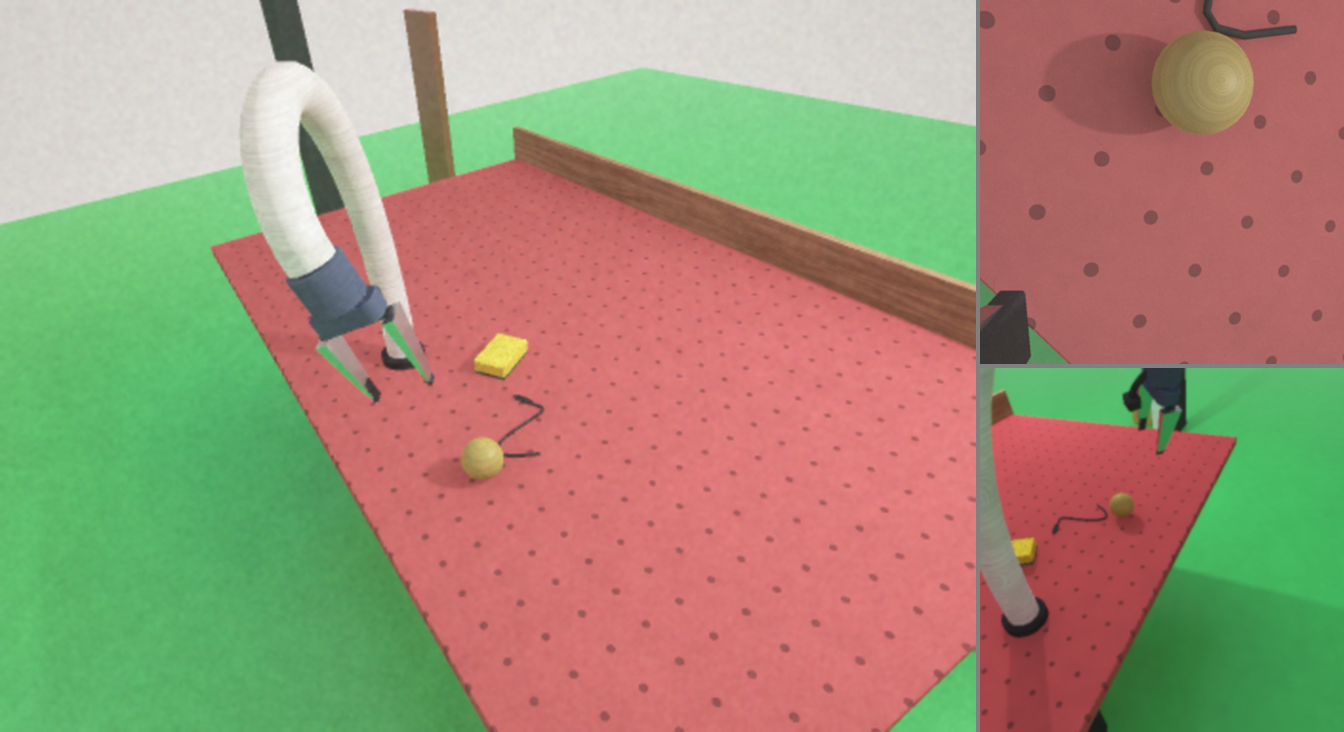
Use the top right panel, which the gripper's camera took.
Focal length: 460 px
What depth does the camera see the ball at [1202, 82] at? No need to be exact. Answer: Roughly 11 inches from the viewpoint.
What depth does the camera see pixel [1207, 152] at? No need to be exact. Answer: Roughly 14 inches from the viewpoint.
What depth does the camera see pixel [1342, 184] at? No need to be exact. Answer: Roughly 15 inches from the viewpoint.
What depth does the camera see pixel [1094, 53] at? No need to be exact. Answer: Roughly 12 inches from the viewpoint.
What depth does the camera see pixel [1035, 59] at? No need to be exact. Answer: Roughly 12 inches from the viewpoint.
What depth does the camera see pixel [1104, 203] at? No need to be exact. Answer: Roughly 13 inches from the viewpoint.
